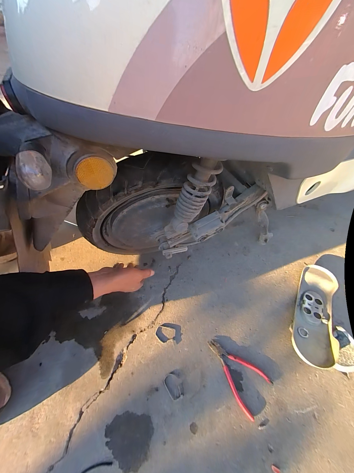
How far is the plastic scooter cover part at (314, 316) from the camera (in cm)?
46.6
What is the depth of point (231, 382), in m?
0.40
